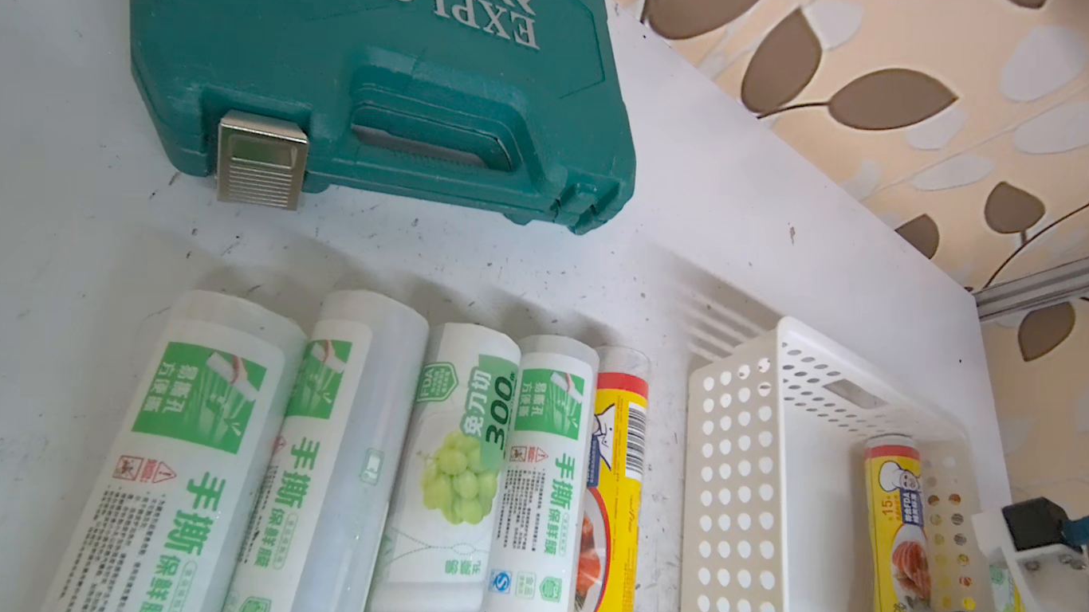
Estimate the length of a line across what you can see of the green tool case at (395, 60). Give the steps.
Physical span ≈ 24.2 cm
Edge pixels: (132, 60), (613, 60)
Apparent span = 613 − 132 = 481 px
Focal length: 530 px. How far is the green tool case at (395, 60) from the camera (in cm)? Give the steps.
Distance = focal length × physical span ÷ apparent span = 530 × 24.2 ÷ 481 = 26.7 cm
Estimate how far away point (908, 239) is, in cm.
70.6
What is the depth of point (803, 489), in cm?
42.9
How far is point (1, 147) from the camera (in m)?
0.204
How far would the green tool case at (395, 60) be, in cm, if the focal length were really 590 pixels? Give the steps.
Distance = focal length × physical span ÷ apparent span = 590 × 24.2 ÷ 481 = 29.7 cm
